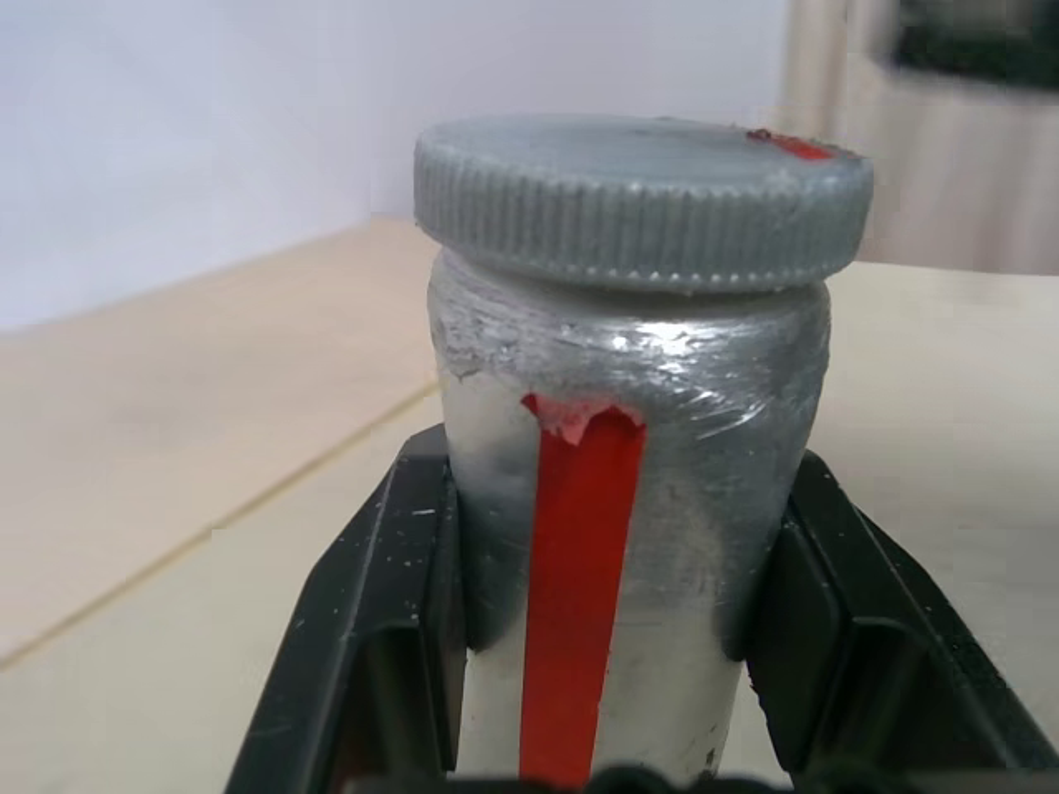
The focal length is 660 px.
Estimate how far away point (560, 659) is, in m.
0.070
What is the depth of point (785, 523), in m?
0.070
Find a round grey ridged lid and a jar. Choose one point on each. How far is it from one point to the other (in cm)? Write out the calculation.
Round grey ridged lid: pixel (670, 205), depth ≈ 5.3 cm
Jar: pixel (631, 318), depth ≈ 5.7 cm
Gap in the image plane ≈ 0.9 cm
Depth gap = 5.7 − 5.3 = 0.4 cm
Total distance = √(gap in the image plane² + depth gap²) = √(0.9² + 0.4²) = 1.0 cm
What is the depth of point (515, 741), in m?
0.083
